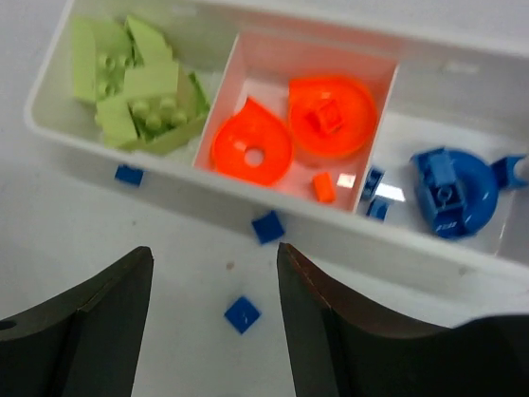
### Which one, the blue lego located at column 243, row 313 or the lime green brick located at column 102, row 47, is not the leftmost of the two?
The blue lego

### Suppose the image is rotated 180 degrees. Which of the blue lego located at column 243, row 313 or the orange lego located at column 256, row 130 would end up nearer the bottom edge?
The orange lego

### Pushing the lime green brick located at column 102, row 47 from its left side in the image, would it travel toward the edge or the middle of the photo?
The middle

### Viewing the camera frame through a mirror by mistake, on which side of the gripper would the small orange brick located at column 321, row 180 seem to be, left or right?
Left

